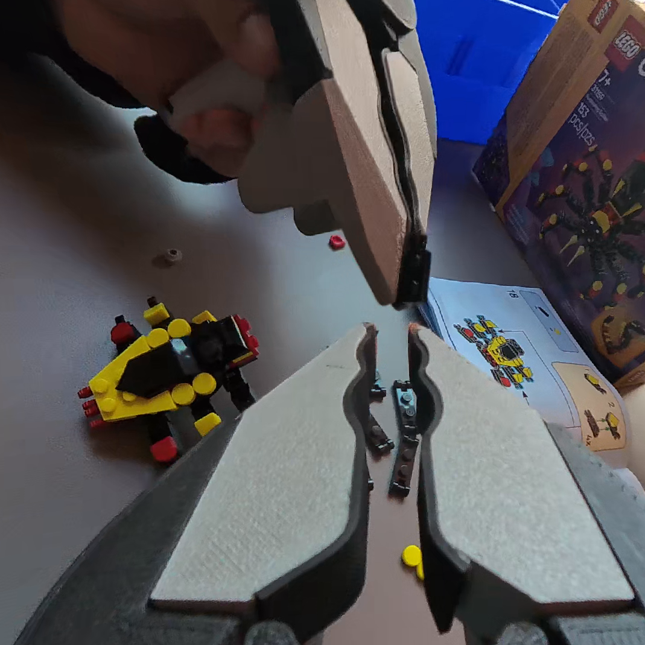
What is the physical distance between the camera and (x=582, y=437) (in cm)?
22.6

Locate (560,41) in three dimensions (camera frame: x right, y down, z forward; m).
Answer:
(0.147, -0.166, 0.294)

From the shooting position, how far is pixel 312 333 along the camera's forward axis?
0.246m

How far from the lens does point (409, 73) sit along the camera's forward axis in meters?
0.194

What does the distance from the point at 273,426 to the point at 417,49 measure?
180 millimetres

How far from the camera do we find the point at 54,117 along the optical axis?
0.293m

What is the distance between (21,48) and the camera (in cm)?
30.6

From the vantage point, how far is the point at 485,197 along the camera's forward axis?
0.362 metres

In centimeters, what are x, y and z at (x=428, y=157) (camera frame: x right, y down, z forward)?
(4.1, -5.9, 18.2)

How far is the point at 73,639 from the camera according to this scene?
0.061 meters

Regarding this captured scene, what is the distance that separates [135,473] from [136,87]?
171mm

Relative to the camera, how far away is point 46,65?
318 mm

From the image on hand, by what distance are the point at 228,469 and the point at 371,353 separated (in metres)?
0.054

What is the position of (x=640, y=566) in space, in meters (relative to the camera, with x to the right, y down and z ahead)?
(0.045, 0.035, 0.059)

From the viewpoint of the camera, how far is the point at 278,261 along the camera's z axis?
27.0 centimetres
